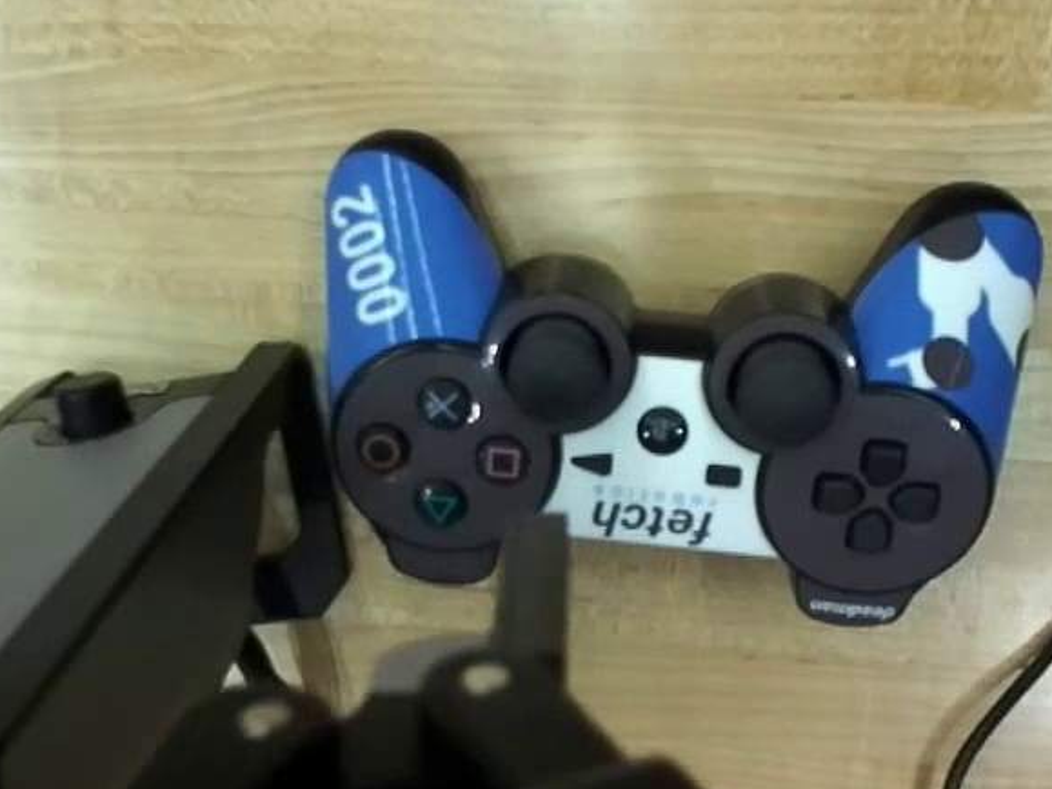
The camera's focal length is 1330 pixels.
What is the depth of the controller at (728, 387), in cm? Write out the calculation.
Real span ≈ 13.8 cm
Edge pixels: (328, 350), (1008, 413)
Span in pixels = √((1008 - 328)² + (413 - 350)²) = 683 px
Depth = focal length × real span / span in pixels = 1330 × 13.8 / 683 = 26.9 cm
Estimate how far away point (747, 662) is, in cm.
33.2
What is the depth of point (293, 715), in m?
0.11
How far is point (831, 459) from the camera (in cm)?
26.5
